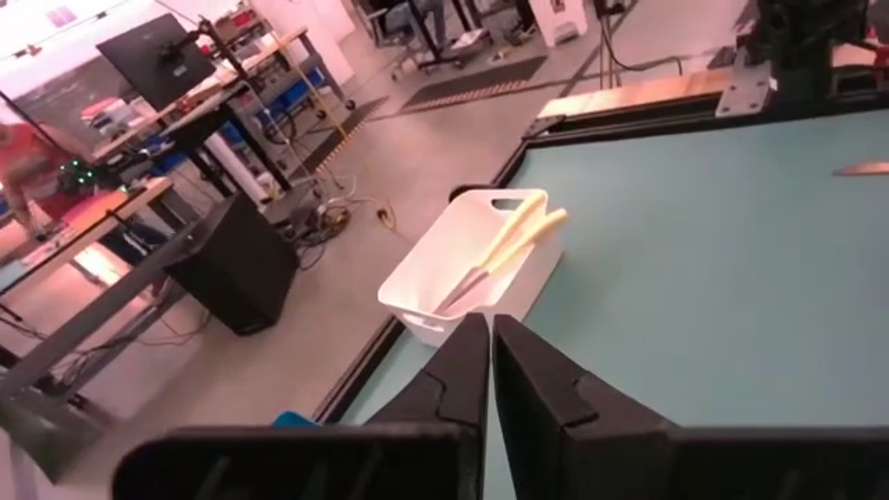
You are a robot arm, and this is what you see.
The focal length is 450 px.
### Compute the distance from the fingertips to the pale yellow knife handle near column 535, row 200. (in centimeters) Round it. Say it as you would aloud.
forty-one centimetres

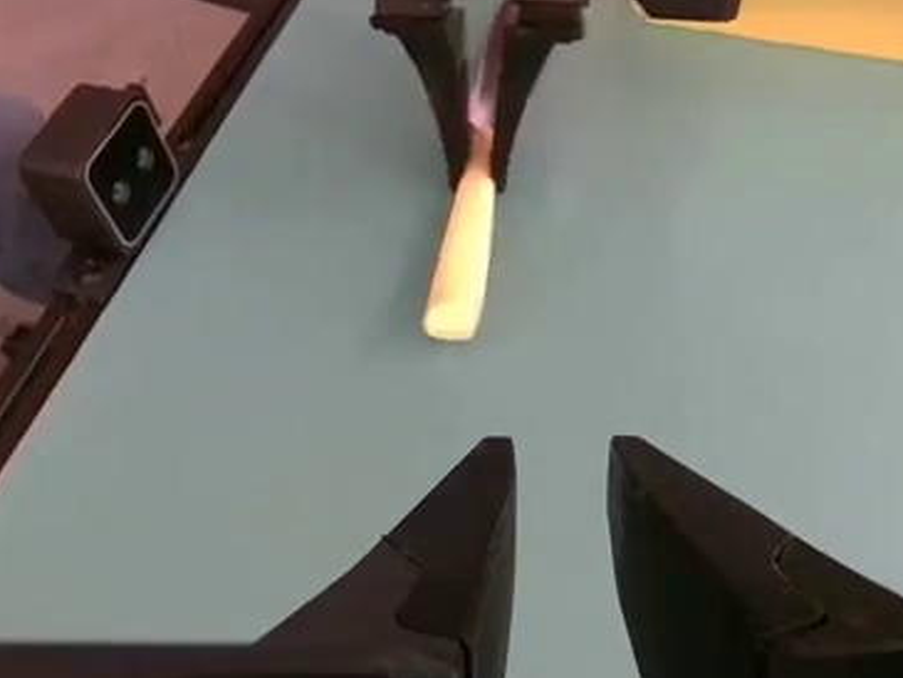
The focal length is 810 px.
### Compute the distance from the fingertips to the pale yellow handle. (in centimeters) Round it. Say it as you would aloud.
eighteen centimetres

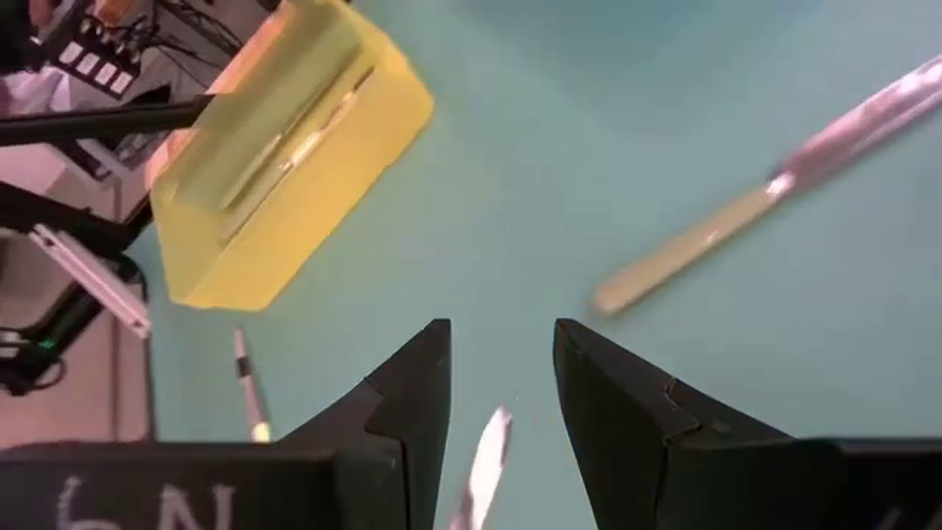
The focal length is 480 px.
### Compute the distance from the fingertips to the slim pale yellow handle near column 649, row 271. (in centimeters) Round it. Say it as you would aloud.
fifteen centimetres

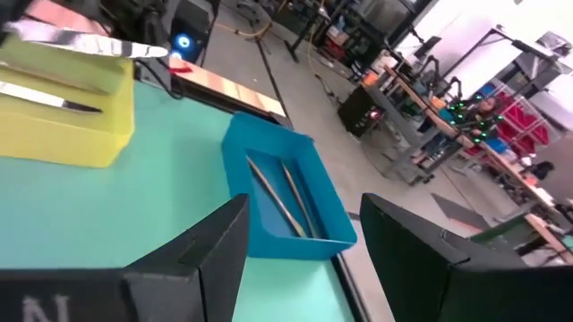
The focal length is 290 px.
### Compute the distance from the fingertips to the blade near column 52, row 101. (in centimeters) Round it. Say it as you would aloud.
forty-two centimetres

